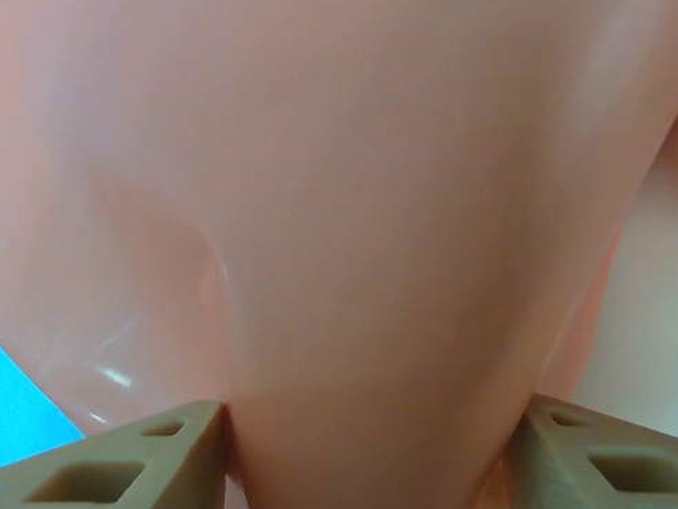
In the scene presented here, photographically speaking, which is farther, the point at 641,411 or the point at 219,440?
the point at 641,411

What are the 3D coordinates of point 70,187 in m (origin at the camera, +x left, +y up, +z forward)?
(0.054, 0.013, 0.109)

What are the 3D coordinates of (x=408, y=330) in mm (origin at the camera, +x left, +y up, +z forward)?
(-9, -10, 72)

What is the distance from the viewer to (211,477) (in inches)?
3.32

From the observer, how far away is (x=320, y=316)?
0.077 metres

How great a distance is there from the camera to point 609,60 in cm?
6.1

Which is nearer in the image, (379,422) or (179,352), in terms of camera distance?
(379,422)

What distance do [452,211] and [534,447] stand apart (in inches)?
1.42

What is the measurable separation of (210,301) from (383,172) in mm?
38

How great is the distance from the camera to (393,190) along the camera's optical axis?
73mm

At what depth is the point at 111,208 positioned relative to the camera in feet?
0.337

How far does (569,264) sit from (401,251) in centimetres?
2.1

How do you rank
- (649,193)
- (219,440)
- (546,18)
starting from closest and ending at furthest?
(546,18) < (219,440) < (649,193)

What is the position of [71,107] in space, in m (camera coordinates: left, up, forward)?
(0.053, 0.029, 0.107)

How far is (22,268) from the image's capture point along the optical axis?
0.119 metres

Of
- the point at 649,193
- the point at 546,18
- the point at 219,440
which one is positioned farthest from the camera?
the point at 649,193

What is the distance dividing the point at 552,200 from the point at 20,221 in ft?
0.357

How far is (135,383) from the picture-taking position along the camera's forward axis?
0.336 feet

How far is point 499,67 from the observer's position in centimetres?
6.6

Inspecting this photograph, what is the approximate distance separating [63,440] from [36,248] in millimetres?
170

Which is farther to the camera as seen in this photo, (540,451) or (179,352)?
(179,352)

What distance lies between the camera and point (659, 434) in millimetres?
74
